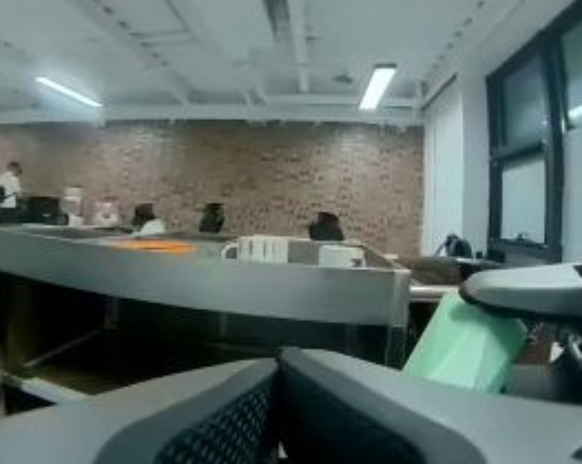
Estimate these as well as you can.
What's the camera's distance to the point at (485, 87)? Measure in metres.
3.16 m.
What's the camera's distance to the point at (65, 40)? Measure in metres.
3.04 m.
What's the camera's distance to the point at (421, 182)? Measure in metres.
4.59 m.
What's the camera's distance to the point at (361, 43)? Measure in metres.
3.18 m.
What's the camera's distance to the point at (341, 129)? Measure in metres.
4.61 m.
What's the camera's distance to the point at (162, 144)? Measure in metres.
4.77 m.
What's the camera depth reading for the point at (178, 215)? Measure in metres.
4.79 m.
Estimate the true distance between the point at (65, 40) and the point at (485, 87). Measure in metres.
4.79 m.
